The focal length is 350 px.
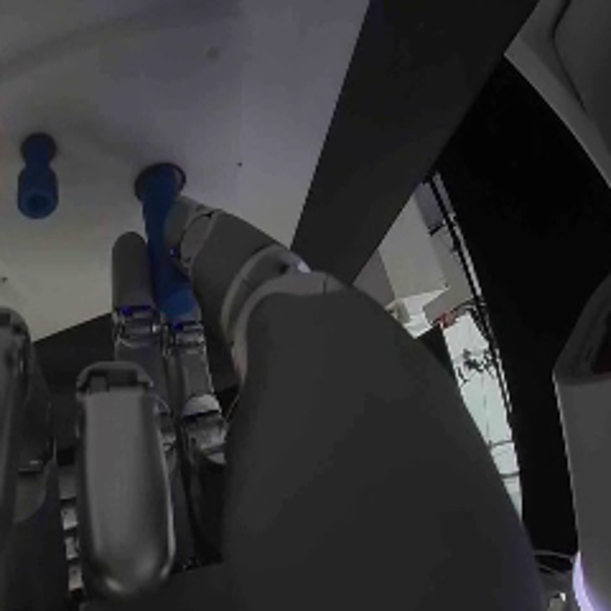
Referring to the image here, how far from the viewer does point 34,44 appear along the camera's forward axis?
67 mm

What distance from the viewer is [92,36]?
0.075m

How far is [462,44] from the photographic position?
14.5 centimetres

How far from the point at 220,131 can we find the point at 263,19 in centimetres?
4.1

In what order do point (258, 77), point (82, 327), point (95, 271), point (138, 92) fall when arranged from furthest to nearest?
1. point (82, 327)
2. point (95, 271)
3. point (258, 77)
4. point (138, 92)

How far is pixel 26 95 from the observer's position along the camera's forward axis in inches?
2.91

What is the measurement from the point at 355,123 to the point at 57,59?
13.4 cm

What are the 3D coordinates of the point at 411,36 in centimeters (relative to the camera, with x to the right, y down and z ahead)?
(4.8, -9.3, 13.2)

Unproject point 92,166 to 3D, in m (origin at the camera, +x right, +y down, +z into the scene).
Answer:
(-0.077, -0.044, 0.109)

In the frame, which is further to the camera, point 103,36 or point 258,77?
point 258,77

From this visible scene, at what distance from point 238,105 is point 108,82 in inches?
1.95

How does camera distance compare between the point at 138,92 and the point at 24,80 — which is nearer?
the point at 24,80

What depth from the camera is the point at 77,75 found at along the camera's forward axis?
0.080 metres

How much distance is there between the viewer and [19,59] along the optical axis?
0.219 feet

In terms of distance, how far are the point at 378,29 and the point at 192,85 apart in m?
0.075

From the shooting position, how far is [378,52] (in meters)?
0.133

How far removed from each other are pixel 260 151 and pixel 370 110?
58 mm

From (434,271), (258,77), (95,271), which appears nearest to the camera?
(258,77)

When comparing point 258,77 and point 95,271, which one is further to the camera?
point 95,271

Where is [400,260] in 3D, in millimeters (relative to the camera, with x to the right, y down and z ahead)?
(450, -171, 1600)

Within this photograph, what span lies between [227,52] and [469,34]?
0.117 meters

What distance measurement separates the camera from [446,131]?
0.207 m

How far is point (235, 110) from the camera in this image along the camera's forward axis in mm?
124
